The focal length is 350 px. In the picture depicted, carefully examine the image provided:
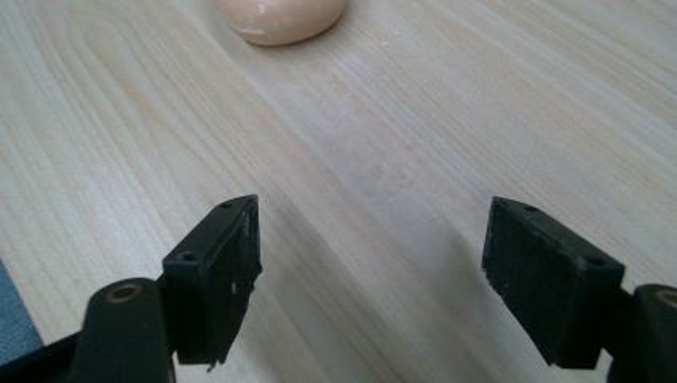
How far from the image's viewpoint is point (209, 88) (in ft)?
0.454

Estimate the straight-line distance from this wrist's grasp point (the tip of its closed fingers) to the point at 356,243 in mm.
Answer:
10

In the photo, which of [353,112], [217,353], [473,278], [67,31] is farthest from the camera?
[67,31]

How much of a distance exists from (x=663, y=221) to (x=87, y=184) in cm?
20.1

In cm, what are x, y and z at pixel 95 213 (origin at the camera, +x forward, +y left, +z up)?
(12.5, 8.8, -0.7)

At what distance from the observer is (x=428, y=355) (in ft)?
0.343

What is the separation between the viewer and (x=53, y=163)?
0.433ft

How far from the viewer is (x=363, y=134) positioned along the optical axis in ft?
0.420

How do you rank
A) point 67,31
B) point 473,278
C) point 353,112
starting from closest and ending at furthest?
point 473,278 → point 353,112 → point 67,31

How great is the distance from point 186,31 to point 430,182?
0.121 m

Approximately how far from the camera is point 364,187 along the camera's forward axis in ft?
0.400

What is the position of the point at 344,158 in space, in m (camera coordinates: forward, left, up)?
(0.126, -0.003, 0.012)

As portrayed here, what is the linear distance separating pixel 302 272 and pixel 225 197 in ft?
0.127

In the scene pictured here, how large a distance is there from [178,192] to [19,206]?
60mm

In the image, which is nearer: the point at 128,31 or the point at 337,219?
the point at 337,219

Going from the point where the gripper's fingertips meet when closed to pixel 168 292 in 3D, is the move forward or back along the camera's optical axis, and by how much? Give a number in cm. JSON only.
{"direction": "back", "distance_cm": 4.8}

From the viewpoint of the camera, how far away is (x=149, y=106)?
0.138 m

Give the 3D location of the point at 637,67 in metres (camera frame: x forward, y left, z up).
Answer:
(0.130, -0.114, 0.047)

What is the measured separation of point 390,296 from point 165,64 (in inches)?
5.03

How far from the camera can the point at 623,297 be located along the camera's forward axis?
6.2cm

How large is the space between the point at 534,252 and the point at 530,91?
8.1 cm

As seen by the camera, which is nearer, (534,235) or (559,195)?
(534,235)

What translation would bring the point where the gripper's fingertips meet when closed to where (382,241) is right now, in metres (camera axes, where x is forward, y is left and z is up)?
(0.004, -0.006, -0.008)

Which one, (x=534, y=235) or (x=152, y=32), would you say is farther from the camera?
(x=152, y=32)

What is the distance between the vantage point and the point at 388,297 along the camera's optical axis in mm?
110

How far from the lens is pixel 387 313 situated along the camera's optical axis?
0.109m

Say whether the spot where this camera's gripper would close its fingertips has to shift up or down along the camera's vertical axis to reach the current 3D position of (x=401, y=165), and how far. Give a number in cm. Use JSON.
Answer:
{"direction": "up", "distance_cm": 1.8}
